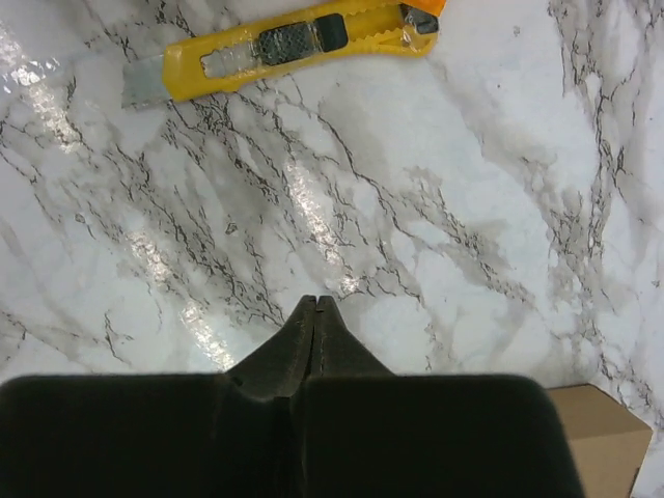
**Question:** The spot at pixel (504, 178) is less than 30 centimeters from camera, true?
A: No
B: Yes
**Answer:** B

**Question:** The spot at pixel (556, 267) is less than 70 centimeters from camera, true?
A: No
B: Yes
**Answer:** B

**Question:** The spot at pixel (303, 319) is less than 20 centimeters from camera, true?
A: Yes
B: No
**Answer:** A

